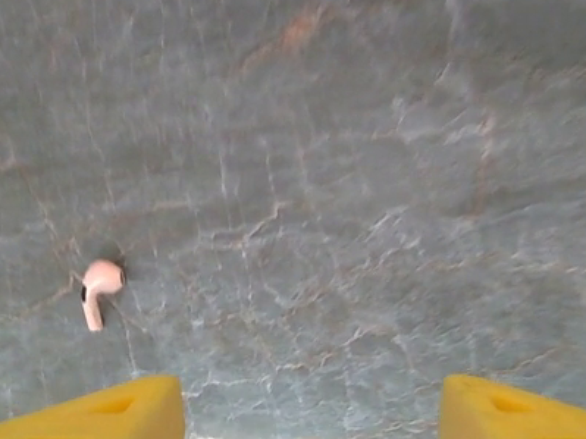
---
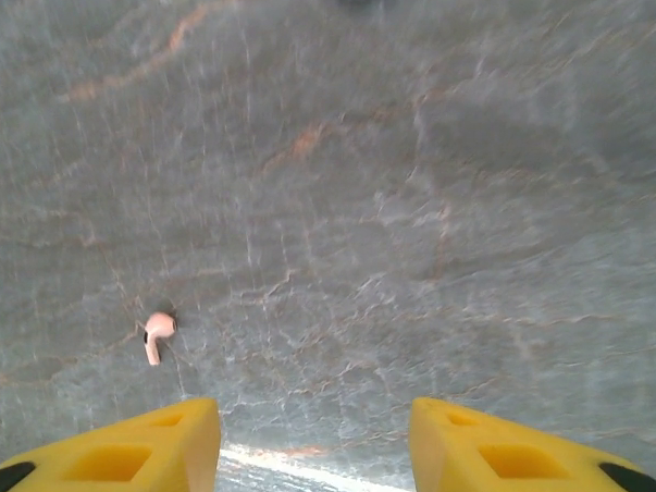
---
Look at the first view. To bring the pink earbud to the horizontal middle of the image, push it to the right.
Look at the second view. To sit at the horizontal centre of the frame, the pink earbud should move right.
